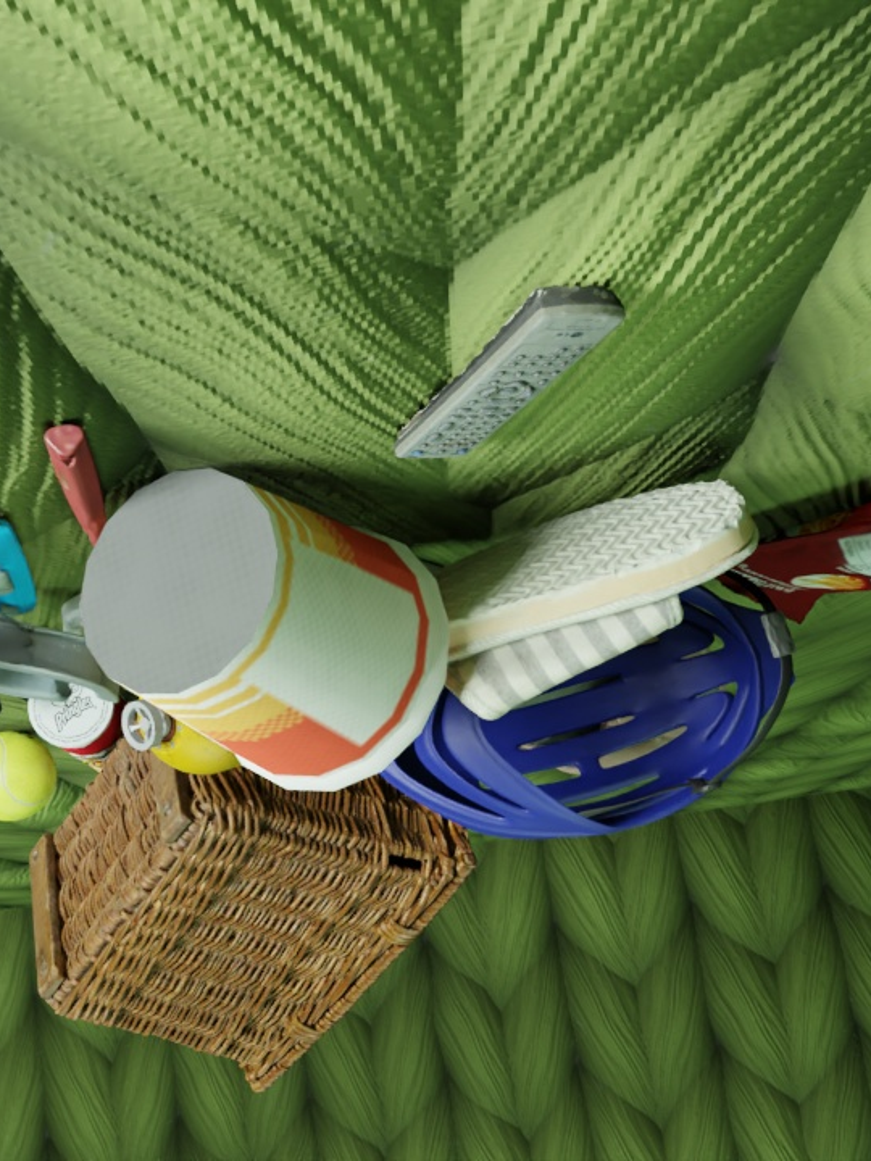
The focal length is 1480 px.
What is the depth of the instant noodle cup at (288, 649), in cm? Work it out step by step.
Edge pixels: (97, 544), (433, 712)
Actual size across the line of sight ≈ 16.0 cm
Apparent size = √((433 − 97)² + (712 − 544)²) = 376 px
Distance from the camera = focal length × actual size ÷ apparent size = 1480 × 16.0 ÷ 376 = 63.0 cm
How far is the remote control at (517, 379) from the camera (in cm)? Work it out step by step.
Edge pixels: (402, 459), (602, 286)
Actual size across the line of sight ≈ 9.5 cm
Apparent size = √((602 − 402)² + (459 − 286)²) = 264 px
Distance from the camera = focal length × actual size ÷ apparent size = 1480 × 9.5 ÷ 264 = 53.3 cm
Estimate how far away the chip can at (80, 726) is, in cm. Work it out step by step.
Edge pixels: (26, 712), (121, 712)
Actual size across the line of sight ≈ 6.4 cm
Apparent size = 121 − 26 = 95 px
Distance from the camera = focal length × actual size ÷ apparent size = 1480 × 6.4 ÷ 95 = 99.7 cm
